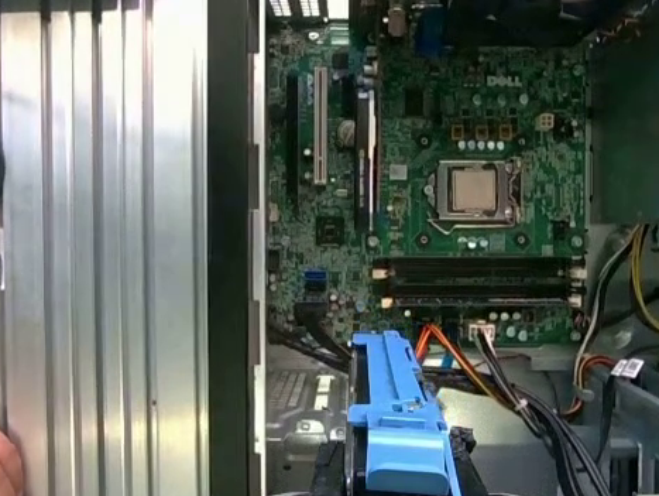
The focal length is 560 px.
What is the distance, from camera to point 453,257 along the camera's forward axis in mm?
414

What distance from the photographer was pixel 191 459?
45.0cm

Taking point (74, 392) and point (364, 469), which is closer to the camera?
point (364, 469)

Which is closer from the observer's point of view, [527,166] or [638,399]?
[638,399]

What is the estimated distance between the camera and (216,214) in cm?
27.0

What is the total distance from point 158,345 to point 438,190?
250 millimetres

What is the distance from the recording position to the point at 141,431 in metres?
0.452

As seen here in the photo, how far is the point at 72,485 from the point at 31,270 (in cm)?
17.5

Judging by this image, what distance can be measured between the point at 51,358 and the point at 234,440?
10.02 inches

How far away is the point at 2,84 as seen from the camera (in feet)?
1.475

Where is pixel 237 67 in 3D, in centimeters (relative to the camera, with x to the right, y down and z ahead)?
(-4.4, -8.6, 26.8)

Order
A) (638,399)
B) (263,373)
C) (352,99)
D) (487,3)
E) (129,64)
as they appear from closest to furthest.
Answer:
(263,373) < (487,3) < (638,399) < (352,99) < (129,64)

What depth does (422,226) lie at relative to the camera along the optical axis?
1.380 ft

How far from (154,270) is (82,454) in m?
0.159

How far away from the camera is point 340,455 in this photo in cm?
13.8

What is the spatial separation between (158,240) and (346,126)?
0.173 metres

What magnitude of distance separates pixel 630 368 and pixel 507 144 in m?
0.180

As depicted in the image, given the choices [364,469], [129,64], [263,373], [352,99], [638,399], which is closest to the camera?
[364,469]

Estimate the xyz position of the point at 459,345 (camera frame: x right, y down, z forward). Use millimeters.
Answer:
(91, 68, 385)

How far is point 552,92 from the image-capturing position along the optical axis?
415 mm

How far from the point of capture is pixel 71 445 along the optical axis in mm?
455

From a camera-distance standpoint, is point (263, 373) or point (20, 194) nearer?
point (263, 373)

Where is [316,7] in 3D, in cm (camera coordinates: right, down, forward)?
(-0.9, -17.0, 39.5)
